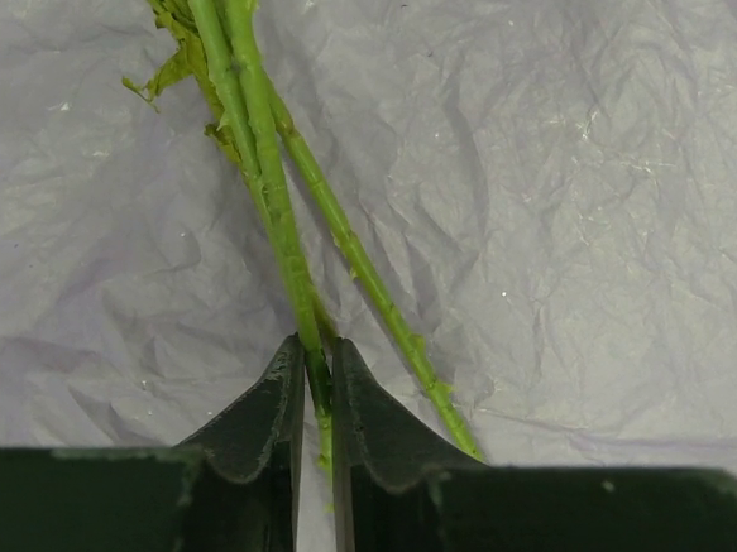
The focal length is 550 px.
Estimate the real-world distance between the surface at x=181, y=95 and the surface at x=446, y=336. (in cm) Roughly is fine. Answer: about 9 centimetres
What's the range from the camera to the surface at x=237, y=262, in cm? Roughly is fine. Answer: about 14 centimetres
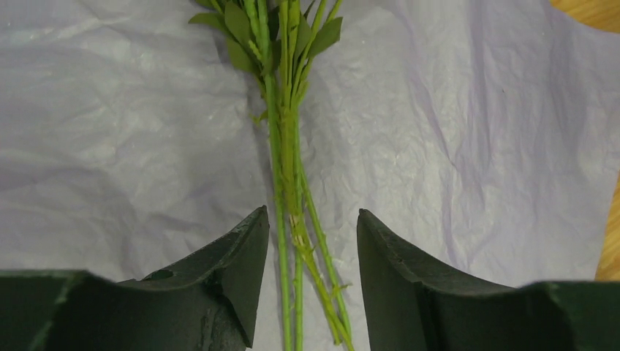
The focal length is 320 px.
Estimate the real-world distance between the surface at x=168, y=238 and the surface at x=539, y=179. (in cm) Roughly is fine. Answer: about 32 centimetres
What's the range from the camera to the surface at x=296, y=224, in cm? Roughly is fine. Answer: about 19 centimetres
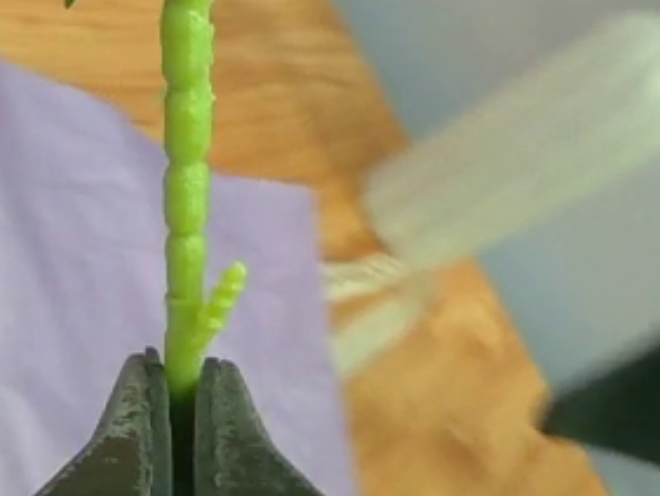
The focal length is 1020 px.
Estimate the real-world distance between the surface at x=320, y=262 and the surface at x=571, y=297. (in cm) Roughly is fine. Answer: about 30 centimetres
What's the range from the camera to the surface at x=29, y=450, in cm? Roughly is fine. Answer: about 38 centimetres
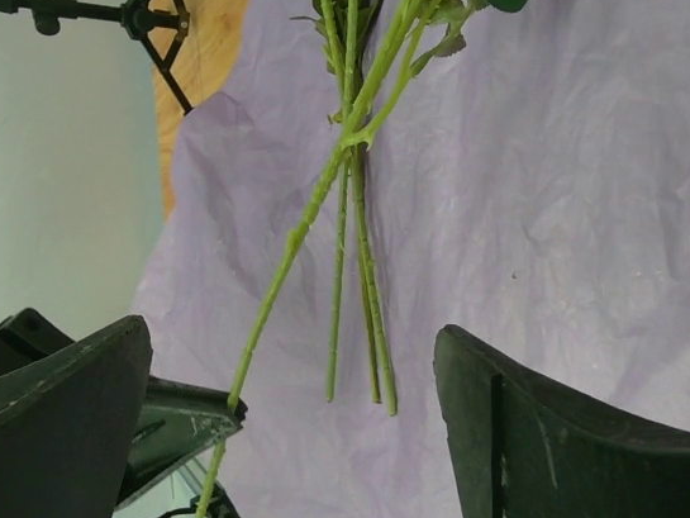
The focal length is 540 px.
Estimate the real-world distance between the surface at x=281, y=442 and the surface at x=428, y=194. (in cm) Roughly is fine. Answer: about 26 centimetres
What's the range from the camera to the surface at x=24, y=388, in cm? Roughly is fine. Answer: about 9 centimetres
